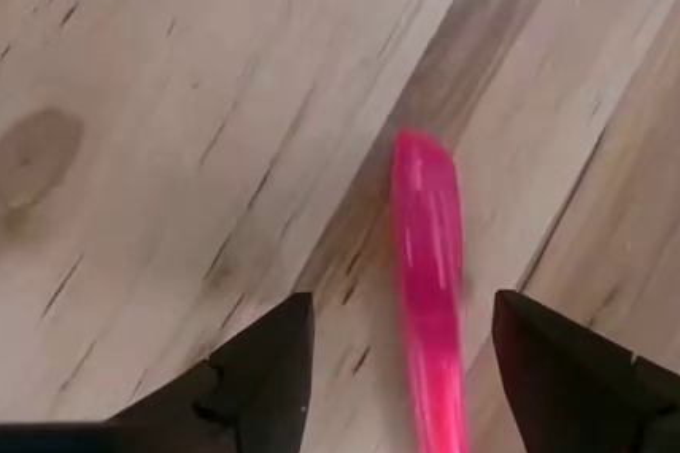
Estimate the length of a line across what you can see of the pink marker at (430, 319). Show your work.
Actual size ≈ 1.2 cm
Opposite edges: (403, 322), (457, 317)
Size in pixels = √((457 − 403)² + (322 − 317)²) = 54 px
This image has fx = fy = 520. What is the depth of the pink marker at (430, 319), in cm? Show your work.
Depth = focal length × actual size ÷ size in pixels = 520 × 1.2 ÷ 54 = 11.6 cm
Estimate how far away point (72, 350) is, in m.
0.117
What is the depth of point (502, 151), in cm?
11.8
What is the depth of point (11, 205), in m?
0.116
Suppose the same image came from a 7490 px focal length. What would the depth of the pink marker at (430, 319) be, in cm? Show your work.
Depth = focal length × actual size ÷ size in pixels = 7490 × 1.2 ÷ 54 = 166.4 cm
